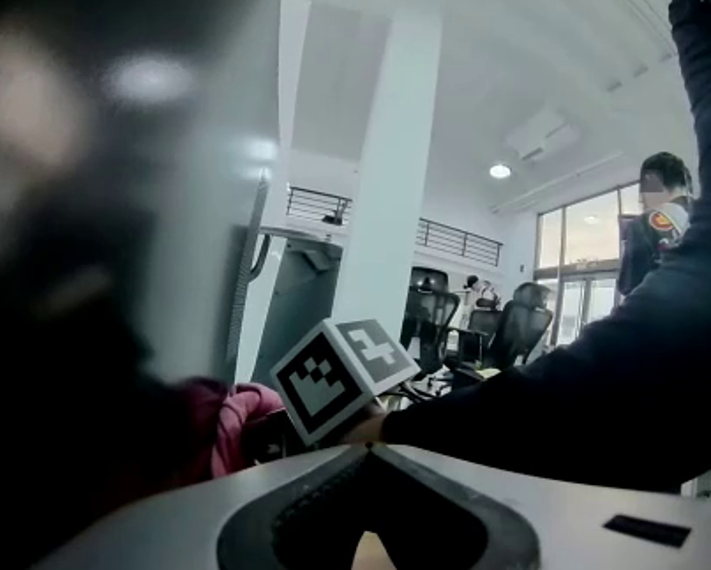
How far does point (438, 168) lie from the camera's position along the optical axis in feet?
20.644

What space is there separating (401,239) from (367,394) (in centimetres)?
75.4

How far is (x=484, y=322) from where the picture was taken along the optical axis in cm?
270.8

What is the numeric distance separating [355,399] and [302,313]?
1116 millimetres

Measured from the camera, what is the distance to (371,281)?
831 millimetres

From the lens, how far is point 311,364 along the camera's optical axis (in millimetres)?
165

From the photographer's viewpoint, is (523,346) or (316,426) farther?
(523,346)

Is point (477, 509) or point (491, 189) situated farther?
point (491, 189)

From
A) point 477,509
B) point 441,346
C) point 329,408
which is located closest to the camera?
point 477,509

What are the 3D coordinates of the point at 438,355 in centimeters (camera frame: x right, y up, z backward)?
(65.2, -54.9, -198.4)

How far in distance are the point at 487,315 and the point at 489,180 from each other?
5013 mm

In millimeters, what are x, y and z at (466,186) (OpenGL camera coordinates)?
(2924, 2676, -6658)

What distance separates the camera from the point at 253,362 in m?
1.181

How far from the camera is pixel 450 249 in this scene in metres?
6.786

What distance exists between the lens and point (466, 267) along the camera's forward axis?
671.1 centimetres

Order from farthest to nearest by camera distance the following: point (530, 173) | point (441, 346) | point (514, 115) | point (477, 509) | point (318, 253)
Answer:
point (530, 173) → point (514, 115) → point (441, 346) → point (318, 253) → point (477, 509)

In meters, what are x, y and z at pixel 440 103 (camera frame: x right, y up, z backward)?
(1.519, 3.385, -4.360)

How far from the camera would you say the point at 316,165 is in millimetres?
6376

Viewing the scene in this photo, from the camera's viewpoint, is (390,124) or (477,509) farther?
(390,124)

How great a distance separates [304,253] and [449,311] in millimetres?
1232

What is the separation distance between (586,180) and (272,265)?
22.016ft

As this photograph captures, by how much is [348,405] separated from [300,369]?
0.136 ft

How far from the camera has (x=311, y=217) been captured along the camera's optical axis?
260.75 inches
